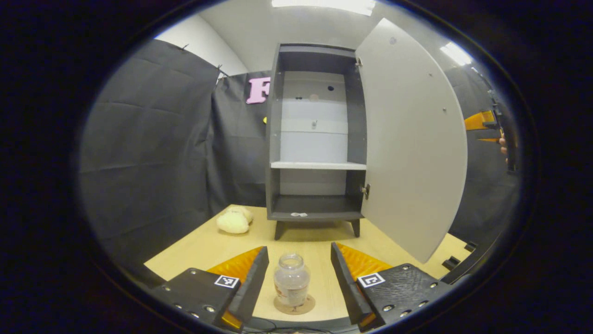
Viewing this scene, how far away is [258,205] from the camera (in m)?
1.14

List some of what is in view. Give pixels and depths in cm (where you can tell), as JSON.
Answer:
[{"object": "round cork coaster", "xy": [294, 305]}, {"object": "clear bottle", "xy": [291, 280]}, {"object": "grey cabinet", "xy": [316, 139], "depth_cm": 79.7}]

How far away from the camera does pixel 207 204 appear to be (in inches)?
42.14

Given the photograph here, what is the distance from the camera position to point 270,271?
1.219 feet

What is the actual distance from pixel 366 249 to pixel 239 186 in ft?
3.35

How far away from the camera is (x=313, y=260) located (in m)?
0.43

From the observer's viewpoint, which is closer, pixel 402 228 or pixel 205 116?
pixel 402 228

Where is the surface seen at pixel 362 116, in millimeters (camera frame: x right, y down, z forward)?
(292, -259, 569)

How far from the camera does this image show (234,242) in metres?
0.52

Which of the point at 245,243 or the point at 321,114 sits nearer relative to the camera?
the point at 245,243

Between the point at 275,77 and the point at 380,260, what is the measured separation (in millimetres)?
892

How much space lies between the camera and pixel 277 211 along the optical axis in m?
0.58

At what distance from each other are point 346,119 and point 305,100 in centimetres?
27.0

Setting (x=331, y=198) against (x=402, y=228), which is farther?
(x=331, y=198)

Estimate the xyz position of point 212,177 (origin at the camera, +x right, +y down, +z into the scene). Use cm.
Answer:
(-71.3, 8.4, 112.3)

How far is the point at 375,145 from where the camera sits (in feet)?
1.49

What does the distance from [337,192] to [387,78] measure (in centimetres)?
69.9

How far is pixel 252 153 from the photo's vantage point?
114.3 cm
